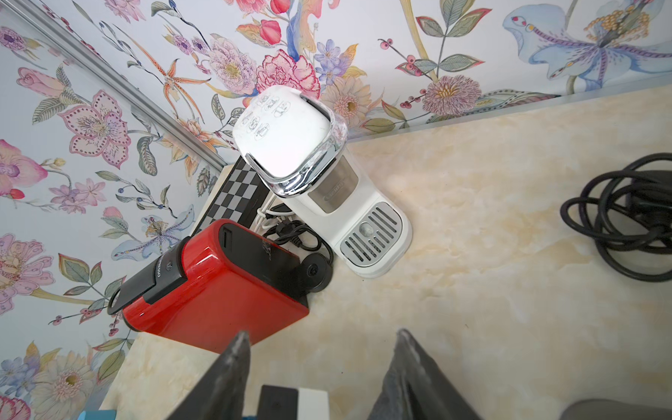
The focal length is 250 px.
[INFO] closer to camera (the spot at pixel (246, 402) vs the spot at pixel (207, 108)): The spot at pixel (246, 402).
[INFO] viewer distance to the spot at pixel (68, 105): 54 cm.
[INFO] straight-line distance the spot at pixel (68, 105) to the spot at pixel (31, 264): 34 cm.
